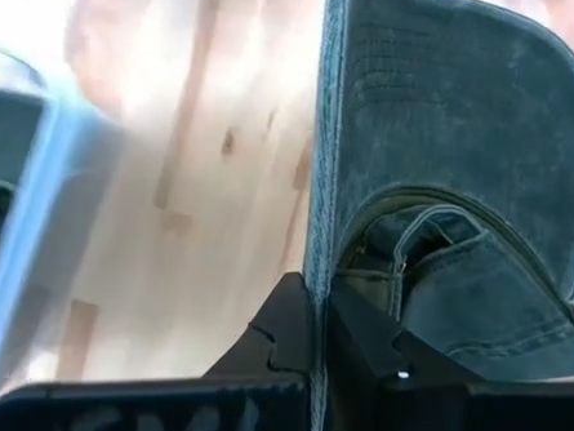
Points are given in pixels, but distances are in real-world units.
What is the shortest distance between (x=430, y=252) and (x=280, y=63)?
23.7 cm

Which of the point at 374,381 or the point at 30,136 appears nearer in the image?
the point at 374,381

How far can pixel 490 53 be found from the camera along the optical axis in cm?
16.7

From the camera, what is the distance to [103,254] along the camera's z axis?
0.35 metres

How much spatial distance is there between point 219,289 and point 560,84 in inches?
11.11

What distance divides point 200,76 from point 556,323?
0.976 feet

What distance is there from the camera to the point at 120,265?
0.35 metres

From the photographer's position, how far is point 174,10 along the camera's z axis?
33.9 centimetres

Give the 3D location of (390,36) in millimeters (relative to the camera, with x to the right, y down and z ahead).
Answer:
(37, -64, 152)

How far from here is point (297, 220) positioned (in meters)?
0.36

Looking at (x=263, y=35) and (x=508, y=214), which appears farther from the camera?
(x=263, y=35)

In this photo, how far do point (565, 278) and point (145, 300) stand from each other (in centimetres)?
30.6

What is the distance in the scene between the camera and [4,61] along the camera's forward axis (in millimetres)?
334

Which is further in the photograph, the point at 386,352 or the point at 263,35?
the point at 263,35

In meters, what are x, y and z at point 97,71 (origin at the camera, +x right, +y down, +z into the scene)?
(-0.155, -0.118, 0.339)

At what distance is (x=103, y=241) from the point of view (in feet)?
1.16

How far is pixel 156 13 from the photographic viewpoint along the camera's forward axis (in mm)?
338

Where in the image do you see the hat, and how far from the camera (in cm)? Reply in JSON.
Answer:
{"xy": [471, 180], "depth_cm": 17.4}
